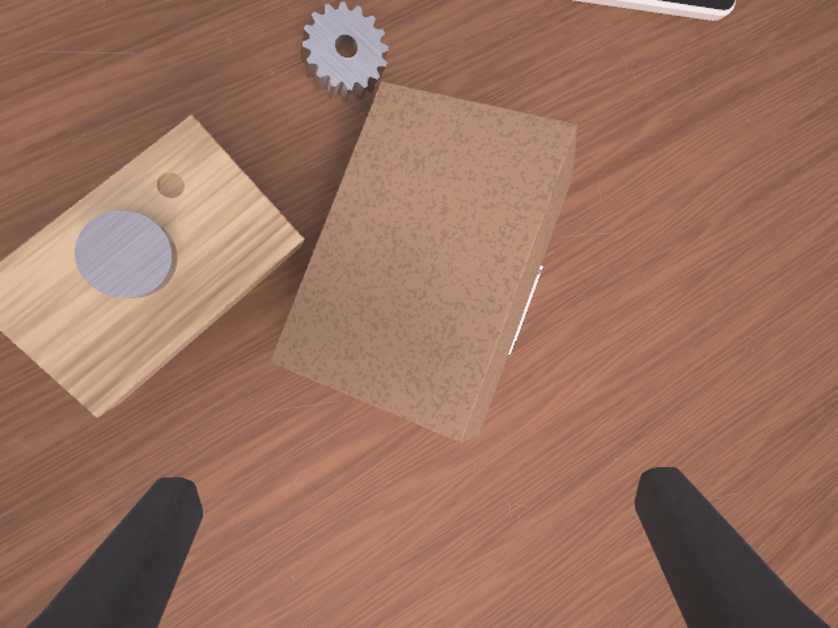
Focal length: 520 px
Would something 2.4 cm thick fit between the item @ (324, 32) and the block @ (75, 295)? yes
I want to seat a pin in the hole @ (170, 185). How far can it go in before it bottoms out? approx. 0.4 cm
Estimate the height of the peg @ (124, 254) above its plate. approx. 1.0 cm
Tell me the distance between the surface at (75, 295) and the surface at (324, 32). approx. 13.8 cm
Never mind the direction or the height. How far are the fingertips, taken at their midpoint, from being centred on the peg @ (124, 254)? approx. 8.5 cm
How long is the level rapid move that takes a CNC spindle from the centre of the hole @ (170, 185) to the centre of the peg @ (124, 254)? approx. 2.8 cm
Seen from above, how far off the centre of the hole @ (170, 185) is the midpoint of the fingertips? approx. 9.3 cm
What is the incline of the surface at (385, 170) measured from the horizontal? approx. 31°
